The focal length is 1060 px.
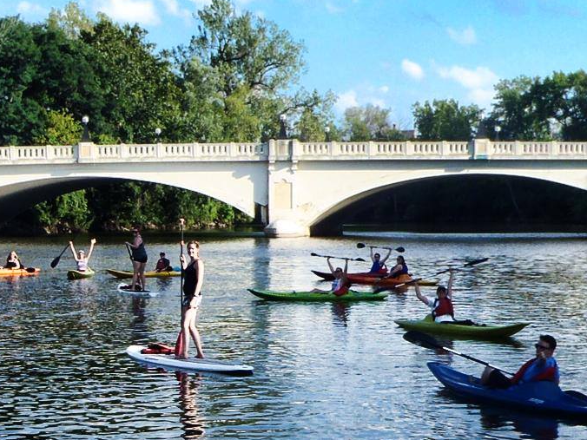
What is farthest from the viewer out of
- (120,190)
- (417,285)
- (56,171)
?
(120,190)

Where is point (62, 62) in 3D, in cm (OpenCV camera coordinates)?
(-1588, -1082, 7293)

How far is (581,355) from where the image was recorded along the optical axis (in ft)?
64.5

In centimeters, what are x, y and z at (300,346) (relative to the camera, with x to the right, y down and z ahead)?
(15, 250, 2086)

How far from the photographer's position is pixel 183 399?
15.9 m

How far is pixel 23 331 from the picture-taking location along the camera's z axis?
75.3 ft

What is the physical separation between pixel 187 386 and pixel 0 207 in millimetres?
57647

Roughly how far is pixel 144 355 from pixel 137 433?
187 inches

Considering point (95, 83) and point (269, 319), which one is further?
point (95, 83)

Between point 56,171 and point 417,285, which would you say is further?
point 56,171

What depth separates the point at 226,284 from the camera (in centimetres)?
3405

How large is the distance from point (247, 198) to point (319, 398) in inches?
1875

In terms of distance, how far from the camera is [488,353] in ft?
66.3

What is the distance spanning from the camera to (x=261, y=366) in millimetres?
18499

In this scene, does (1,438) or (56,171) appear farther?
(56,171)

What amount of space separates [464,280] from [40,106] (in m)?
45.0

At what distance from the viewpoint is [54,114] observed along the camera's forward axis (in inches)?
2836

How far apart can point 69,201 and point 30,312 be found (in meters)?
46.8

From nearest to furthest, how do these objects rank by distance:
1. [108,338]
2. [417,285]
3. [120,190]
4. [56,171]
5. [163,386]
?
1. [163,386]
2. [108,338]
3. [417,285]
4. [56,171]
5. [120,190]

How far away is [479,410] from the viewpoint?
1522 cm

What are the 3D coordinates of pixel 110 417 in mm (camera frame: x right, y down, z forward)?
(-2539, 2751, 14674)

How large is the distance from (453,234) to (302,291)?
132 ft

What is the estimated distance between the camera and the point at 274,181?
62.6m
